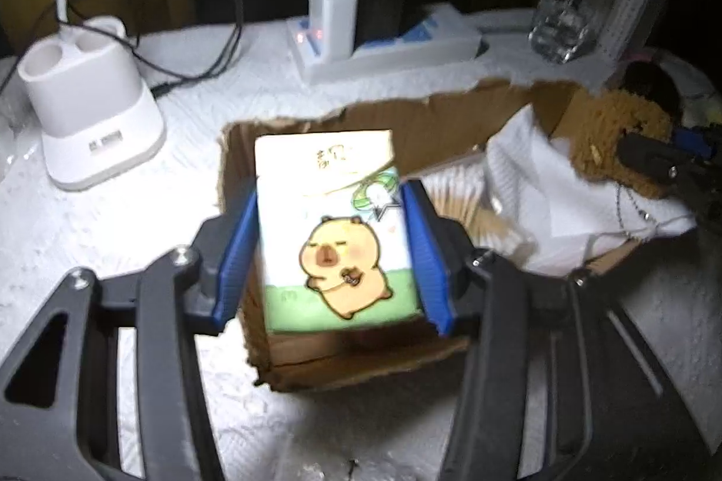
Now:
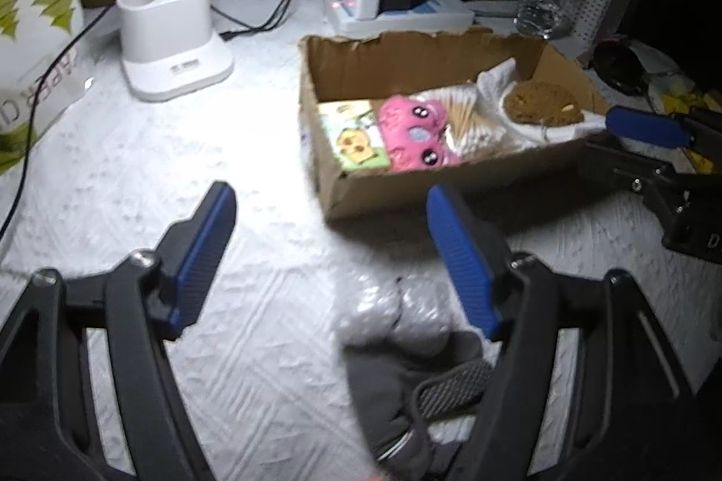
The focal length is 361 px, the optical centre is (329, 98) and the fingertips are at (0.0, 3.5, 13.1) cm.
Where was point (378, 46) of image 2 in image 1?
[343, 124]
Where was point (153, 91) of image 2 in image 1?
[67, 180]
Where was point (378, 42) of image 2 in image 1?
[341, 120]
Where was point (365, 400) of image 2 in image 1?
out of view
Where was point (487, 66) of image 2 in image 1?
[499, 124]
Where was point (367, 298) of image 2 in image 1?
out of view
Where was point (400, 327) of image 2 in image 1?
out of view
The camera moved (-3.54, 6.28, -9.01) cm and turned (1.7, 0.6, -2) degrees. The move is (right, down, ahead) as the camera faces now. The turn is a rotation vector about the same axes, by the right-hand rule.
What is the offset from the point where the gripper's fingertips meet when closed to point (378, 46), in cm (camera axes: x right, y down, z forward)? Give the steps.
In image 1: (343, 124)
Lens distortion: small
Without the rotation = (343, 124) rotated by (-1.7, -0.6, 2) degrees = (338, 135)
Shift in y = 135 - 46 = 89 px
Pixels from centre = 135 - 98 = 37 px
Depth = (focal length × move down - pixels from centre × move ahead) / shift = (361 × 6.28 - 37 × (-9.01)) / 89 = (2267.08 - (-333.37)) / 89 = 2600.45 / 89 = 29.2 cm
Right of the camera ≈ 4.1 cm
Down from the camera ≈ -4.3 cm
Offset = (right, down, depth) - fingertips = (4.1, -4.3, 29.2) - (0.0, 3.5, 13.1) = (4.1, -7.8, 16.1) cm
Between the fingers? no
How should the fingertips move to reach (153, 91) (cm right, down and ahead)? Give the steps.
In image 1: (67, 180)
Lens distortion: too large to triangulate
Depth by eye ≈ 28.5 cm
Right of the camera ≈ -15.2 cm
Down from the camera ≈ -0.6 cm
Offset = (right, down, depth) - fingertips = (-15.2, -0.6, 28.5) - (0.0, 3.5, 13.1) = (-15.2, -4.1, 15.4) cm
Between the fingers? no
